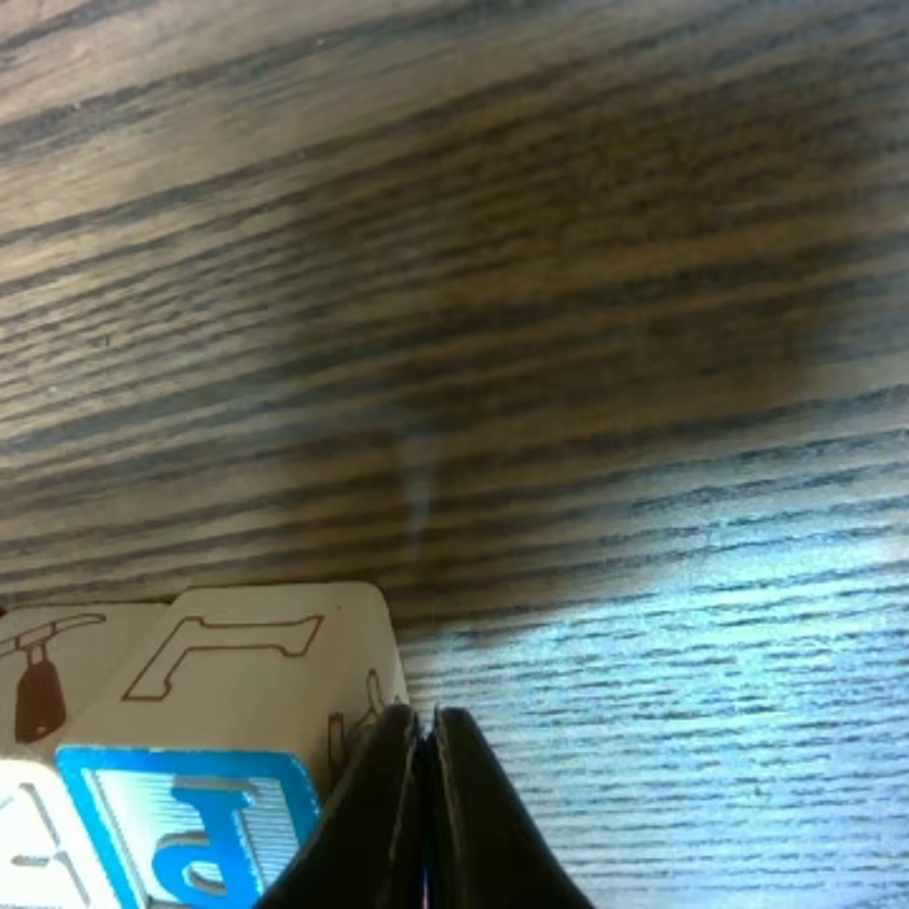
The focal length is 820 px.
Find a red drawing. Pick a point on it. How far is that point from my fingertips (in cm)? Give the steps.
Where the fingertips would meet: pixel (420, 751), depth ≈ 9.5 cm
Red drawing: pixel (203, 635), depth ≈ 10.2 cm
Ahead = object depth − fingertip depth = 10.2 − 9.5 = 0.7 cm
Right of the fingertips ≈ -2.7 cm
Down from the fingertips ≈ -1.2 cm
Distance = √(ahead² + right² + down²) = √(0.7² + (-2.7)² + (-1.2)²) = 3.0 cm
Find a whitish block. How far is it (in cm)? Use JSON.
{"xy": [203, 748], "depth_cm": 8.3}
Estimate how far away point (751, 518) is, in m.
0.092
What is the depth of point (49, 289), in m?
0.098
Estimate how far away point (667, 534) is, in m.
0.095
